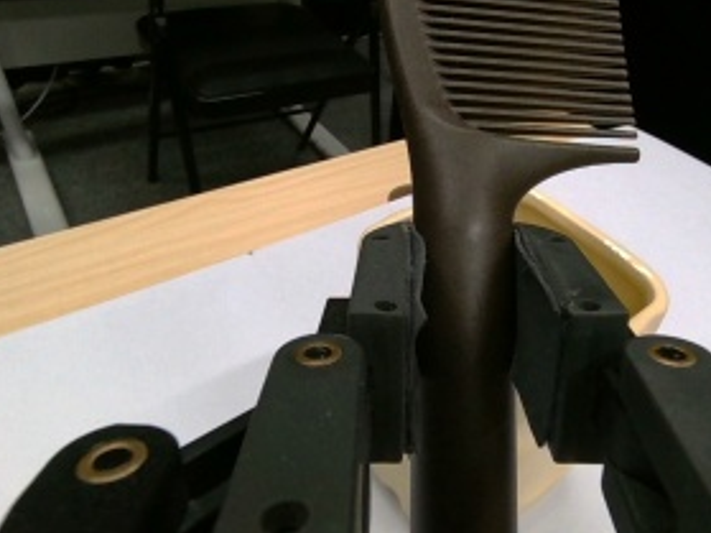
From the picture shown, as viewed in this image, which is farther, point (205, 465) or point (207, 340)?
point (207, 340)

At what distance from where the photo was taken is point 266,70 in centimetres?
106.4

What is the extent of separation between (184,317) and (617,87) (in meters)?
0.237

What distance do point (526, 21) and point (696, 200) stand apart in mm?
379

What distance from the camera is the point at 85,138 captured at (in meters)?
1.640

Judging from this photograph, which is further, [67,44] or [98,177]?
[98,177]

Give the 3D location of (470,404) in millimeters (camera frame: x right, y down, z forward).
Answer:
(20, 24, 96)

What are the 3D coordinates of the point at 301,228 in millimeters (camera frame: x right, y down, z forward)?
(-35, -26, 388)

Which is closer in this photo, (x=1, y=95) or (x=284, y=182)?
(x=284, y=182)

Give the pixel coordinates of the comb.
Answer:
(465, 281)

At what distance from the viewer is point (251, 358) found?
0.278 meters

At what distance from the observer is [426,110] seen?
0.113 meters

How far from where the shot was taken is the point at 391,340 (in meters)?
0.079

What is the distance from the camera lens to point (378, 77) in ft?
3.767

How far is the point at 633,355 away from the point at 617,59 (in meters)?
0.089

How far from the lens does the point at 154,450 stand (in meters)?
0.065

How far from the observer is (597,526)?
8.59 inches

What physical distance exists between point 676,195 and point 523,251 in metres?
0.403
